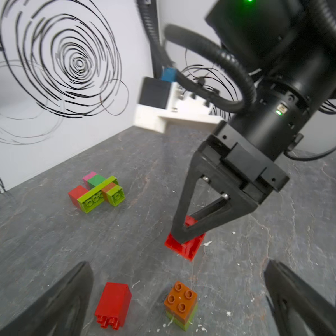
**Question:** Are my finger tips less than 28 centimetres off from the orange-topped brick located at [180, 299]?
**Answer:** Yep

